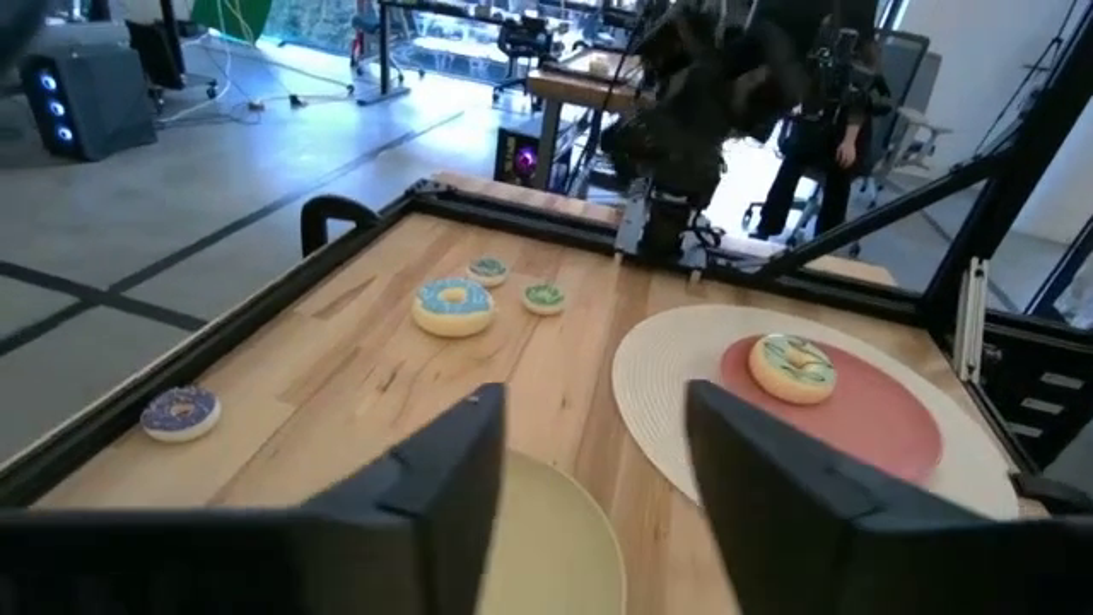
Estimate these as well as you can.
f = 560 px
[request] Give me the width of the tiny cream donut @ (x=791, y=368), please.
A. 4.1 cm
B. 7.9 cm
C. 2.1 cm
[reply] B. 7.9 cm
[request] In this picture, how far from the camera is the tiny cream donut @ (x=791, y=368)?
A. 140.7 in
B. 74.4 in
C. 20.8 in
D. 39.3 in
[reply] C. 20.8 in
